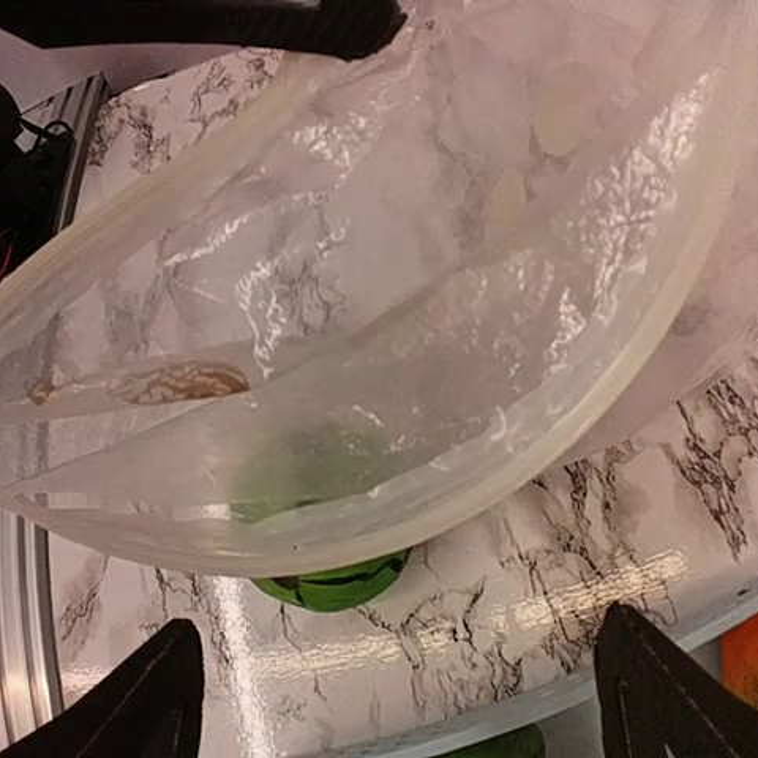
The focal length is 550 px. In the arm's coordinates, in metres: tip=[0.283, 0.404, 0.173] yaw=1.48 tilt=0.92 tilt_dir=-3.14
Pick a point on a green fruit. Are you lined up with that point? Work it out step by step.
Green fruit: at (333, 591)
Where the gripper would land if lowered straight down: (437, 634)
Error right in the picture ≈ -0.039 m
Error up in the picture ≈ 0.019 m
Picture right, in the arm's axes = (cos(yaw), sin(yaw)) = (cos(1.48), sin(1.48)) = (0.091, 0.996)
Picture up, in the arm's axes = (-sin(yaw), cos(yaw)) = (-0.996, 0.091)
Move = error right × picture right + error up × picture up = -0.039 × (0.091, 0.996) + 0.019 × (-0.996, 0.091) = (-0.022, -0.037) m
New position = tip + move = (0.283, 0.404) + (-0.022, -0.037) = (0.261, 0.367) m
Distance to move = √((-0.022)² + (-0.037)²) = 0.043 m
Lined up (within 0.02 m)? 0.043 ≥ 0.02, so no
